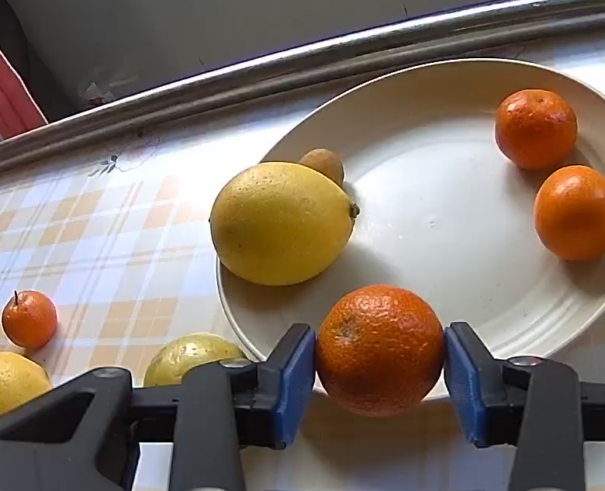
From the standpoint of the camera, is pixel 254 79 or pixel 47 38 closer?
pixel 254 79

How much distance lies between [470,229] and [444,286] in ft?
0.102

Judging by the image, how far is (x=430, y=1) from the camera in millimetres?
1304

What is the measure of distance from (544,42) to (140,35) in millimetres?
1416

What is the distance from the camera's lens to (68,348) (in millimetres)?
311

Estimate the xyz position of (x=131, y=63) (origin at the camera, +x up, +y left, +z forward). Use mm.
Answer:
(521, 513, 1589)

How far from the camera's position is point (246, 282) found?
26.2 cm

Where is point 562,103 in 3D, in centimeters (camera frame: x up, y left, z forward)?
(6.3, -11.6, 23.5)

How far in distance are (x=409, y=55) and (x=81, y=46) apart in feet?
4.906

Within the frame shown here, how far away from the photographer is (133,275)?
0.328 meters

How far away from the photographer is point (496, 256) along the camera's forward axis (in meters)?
0.235

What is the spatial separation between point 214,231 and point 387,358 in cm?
14.1

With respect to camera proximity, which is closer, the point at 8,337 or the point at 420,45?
the point at 8,337

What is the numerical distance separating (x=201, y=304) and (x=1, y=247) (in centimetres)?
23.0

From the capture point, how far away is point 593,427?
0.275 ft

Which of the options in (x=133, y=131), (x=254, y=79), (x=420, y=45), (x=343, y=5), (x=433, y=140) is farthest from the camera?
(x=343, y=5)

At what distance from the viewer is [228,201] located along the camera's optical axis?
24.3cm

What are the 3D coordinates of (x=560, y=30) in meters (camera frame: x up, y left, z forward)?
(0.131, -0.156, 0.310)

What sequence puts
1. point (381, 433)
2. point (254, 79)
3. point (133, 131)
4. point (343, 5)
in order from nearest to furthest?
point (381, 433) < point (254, 79) < point (133, 131) < point (343, 5)

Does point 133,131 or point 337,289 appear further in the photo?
point 133,131

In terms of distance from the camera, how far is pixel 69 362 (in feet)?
0.994

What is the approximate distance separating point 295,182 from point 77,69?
1.634 metres

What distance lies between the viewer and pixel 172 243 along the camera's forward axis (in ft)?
1.096
